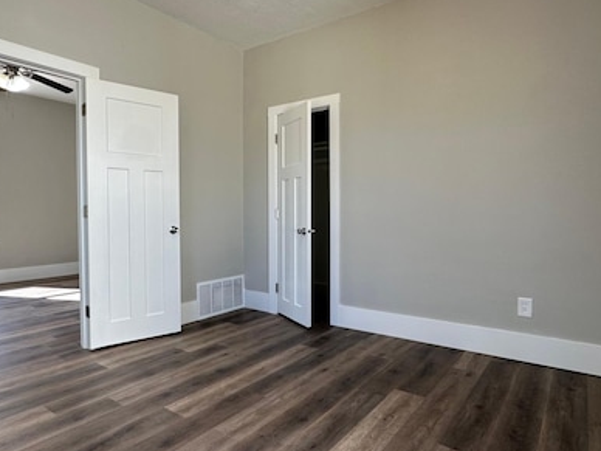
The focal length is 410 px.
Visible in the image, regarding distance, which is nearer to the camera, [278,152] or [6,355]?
[6,355]

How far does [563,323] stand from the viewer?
9.07 feet

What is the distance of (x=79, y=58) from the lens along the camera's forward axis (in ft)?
9.76

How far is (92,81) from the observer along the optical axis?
3.02 m

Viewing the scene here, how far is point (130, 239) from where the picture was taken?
3.23 meters

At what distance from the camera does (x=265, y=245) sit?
4.26m

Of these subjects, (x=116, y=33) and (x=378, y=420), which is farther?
(x=116, y=33)

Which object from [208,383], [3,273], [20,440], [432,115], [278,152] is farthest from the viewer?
[3,273]

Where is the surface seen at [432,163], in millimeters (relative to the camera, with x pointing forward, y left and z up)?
(3223, -1015, 478)

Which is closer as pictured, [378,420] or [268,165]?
[378,420]

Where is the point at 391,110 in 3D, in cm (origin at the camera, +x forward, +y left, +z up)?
(341, -73, 94)

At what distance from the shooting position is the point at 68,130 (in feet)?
20.8

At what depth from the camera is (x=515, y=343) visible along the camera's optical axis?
9.58 ft

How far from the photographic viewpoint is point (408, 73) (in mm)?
3313

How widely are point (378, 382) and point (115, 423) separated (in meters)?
1.50

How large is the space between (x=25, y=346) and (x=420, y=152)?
3409 mm

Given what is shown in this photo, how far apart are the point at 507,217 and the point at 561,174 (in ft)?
1.38

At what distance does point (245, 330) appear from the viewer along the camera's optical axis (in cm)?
359

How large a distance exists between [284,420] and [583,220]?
7.28 ft

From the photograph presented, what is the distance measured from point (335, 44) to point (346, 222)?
1595mm

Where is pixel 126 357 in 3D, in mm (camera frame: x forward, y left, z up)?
(2919, 1260, -948)

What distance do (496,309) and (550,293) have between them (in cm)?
36

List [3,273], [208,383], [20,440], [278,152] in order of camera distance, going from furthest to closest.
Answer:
[3,273]
[278,152]
[208,383]
[20,440]
